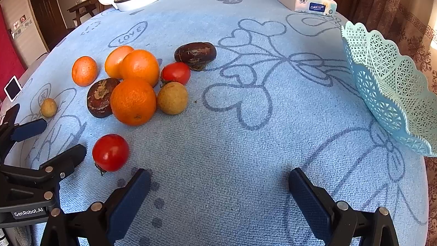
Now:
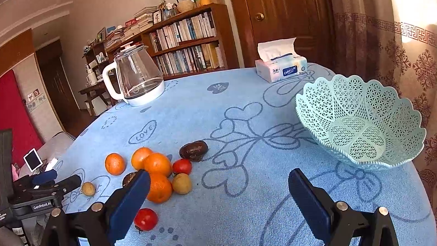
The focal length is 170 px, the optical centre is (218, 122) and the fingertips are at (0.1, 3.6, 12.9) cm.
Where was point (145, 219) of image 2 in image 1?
[110, 153]
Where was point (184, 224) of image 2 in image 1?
[171, 165]
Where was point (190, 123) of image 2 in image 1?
[192, 26]
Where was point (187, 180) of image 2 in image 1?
[183, 92]
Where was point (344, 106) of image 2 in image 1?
[376, 66]
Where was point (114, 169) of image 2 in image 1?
[82, 77]
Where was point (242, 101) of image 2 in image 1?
[261, 17]
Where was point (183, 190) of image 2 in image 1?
[173, 108]
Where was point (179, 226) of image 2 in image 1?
[161, 168]
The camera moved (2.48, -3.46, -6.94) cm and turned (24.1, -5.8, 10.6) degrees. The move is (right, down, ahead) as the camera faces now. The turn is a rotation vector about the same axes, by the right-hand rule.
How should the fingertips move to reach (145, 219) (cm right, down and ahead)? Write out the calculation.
Match in image 1: (110, 153)
Lens distortion: too large to triangulate
Estimated depth: about 15.5 cm
Right of the camera: about -8.1 cm
Down from the camera: about 10.8 cm
From the fingertips = (right, down, depth) - fingertips = (-8.1, 10.8, 15.5) - (0.1, 3.6, 12.9) = (-8.2, 7.2, 2.6) cm
Between the fingers? no
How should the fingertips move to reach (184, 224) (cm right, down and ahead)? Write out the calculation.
Match in image 1: (171, 165)
Lens distortion: too large to triangulate
Estimated depth: about 16.3 cm
Right of the camera: about -3.7 cm
Down from the camera: about 11.3 cm
From the fingertips = (right, down, depth) - fingertips = (-3.7, 11.3, 16.3) - (0.1, 3.6, 12.9) = (-3.8, 7.7, 3.4) cm
Between the fingers? no
